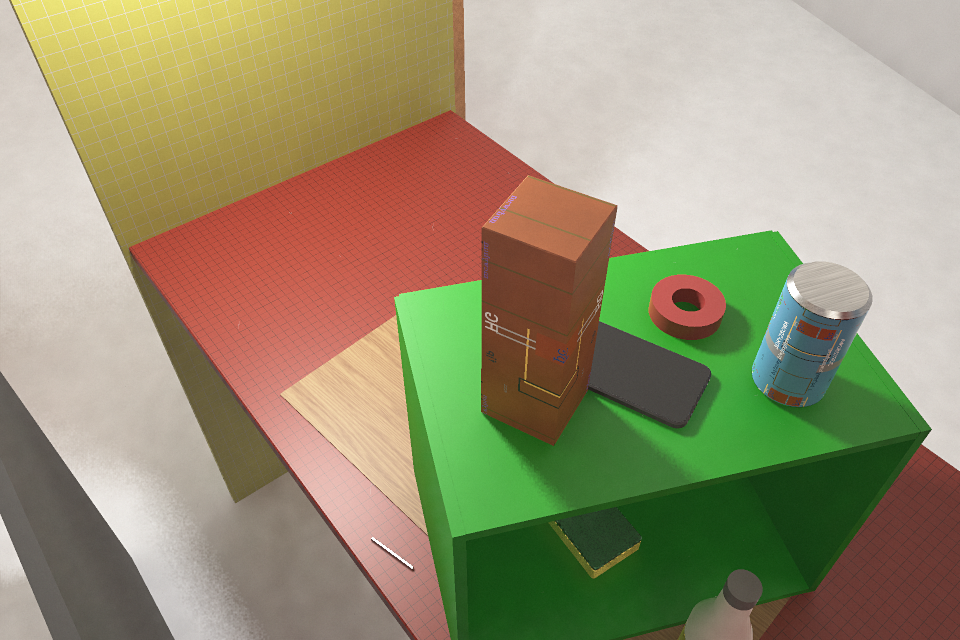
1. which is deeper the box at <541, 304> or the phone at <646, 376>
The phone.
2. Quick sanity check: the can at <810, 332> more than 0.45 m out from the camera?
Yes.
3. How far off is pixel <12, 105> from whoever took this picture in m?
3.189 m.
4. Pixel <425, 477> is how far from the camera in m?
0.809 m.
5. Camera distance of pixel <176, 481> in m?
1.987 m.
6. Please report the distance between the lens and pixel <571, 599>. [m]
0.900 m.
7. Tell me how far into the scene pixel <685, 523> sits, measured from the camera. [m]
0.965 m.
8. What's the depth to pixel <588, 598> in m?
0.900 m.
